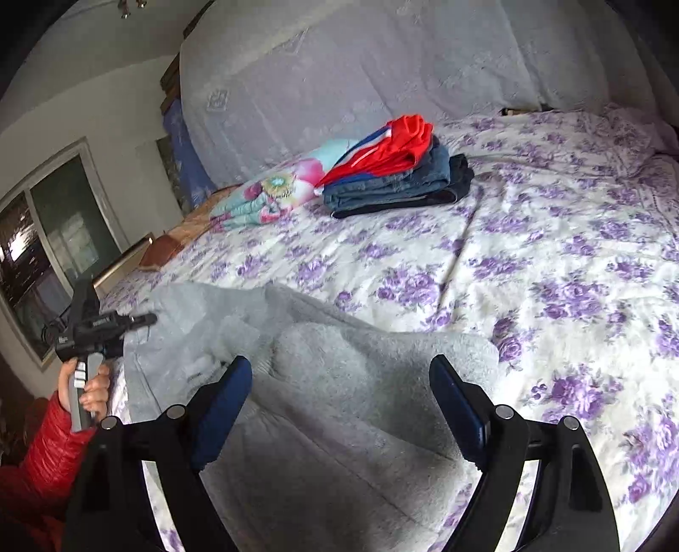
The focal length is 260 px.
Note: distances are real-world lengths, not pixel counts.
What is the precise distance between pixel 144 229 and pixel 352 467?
2.011 metres

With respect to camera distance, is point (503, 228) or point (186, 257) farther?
point (186, 257)

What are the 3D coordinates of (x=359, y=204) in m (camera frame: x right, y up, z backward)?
(0.033, 0.158, -0.464)

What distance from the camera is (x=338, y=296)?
0.880ft

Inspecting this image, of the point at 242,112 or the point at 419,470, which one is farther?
the point at 242,112

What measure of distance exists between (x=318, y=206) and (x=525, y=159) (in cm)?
49.4

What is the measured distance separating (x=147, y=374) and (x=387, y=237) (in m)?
0.349

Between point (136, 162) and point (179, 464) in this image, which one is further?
point (136, 162)

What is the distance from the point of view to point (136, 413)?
18.0 cm

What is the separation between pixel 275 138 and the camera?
912 millimetres

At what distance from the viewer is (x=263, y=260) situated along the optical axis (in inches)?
17.57

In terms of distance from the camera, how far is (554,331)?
0.137 meters

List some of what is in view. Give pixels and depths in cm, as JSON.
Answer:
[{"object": "pants", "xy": [347, 381], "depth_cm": 13.6}]

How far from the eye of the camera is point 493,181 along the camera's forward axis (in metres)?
0.396

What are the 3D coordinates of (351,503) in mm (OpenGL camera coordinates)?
(5, -100, -92)

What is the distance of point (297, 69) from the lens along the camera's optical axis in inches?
26.29

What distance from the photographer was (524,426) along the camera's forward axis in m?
0.058

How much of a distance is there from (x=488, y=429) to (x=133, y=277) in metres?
1.216
